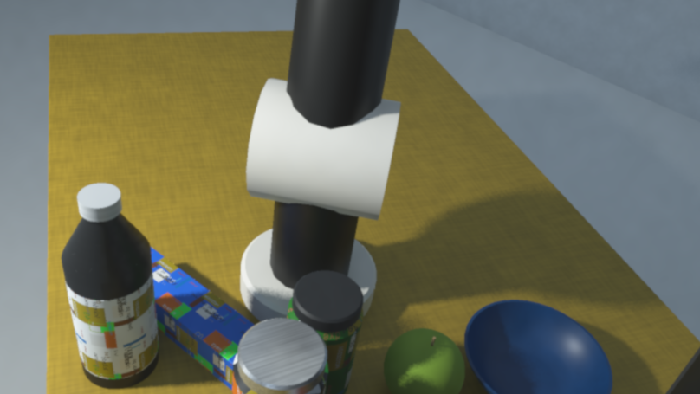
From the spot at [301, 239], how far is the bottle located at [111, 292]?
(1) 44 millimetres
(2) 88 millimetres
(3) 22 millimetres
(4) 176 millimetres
4
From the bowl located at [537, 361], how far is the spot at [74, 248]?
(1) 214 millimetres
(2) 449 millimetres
2
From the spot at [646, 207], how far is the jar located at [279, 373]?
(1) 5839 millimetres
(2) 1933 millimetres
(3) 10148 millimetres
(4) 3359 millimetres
2
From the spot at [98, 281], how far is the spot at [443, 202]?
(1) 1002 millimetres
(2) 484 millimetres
2
